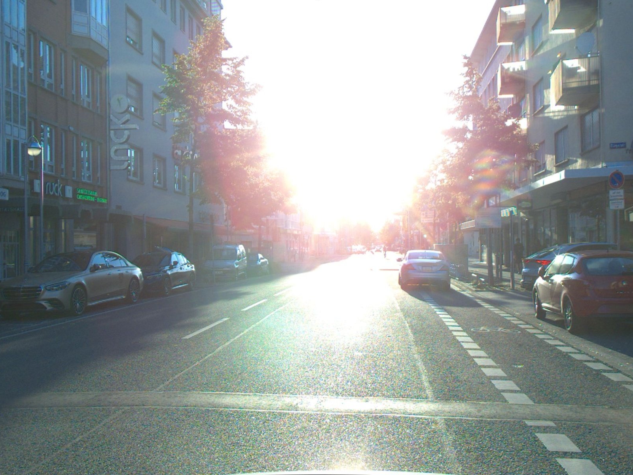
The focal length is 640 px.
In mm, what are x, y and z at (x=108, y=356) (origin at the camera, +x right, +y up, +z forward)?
(-3254, -1773, 10029)

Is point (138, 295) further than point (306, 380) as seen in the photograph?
Yes

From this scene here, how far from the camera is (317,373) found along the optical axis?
8276mm

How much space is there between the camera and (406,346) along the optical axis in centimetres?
1065

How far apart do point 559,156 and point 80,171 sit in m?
21.2

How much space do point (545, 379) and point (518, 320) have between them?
7279mm

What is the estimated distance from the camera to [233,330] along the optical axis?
12709 millimetres

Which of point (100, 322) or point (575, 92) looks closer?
point (100, 322)

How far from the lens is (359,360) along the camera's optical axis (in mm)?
9197

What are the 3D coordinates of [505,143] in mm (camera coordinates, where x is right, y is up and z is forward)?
(7646, 3610, 25858)

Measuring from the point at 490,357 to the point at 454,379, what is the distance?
74.2 inches

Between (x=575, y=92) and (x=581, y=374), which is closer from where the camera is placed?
(x=581, y=374)

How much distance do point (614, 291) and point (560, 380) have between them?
153 inches

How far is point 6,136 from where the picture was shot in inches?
761

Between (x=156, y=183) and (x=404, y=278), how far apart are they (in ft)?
53.0

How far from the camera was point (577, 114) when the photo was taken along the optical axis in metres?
26.9

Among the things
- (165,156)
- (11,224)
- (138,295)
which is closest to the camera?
(138,295)

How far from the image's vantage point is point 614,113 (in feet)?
76.3

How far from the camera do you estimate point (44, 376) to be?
8536 mm

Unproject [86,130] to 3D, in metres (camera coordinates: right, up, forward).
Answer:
(-9.16, 4.04, 25.36)

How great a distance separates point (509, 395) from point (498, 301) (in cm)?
1392

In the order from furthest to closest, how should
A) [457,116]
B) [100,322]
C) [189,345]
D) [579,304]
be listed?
[457,116], [100,322], [579,304], [189,345]

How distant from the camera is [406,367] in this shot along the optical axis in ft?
28.7
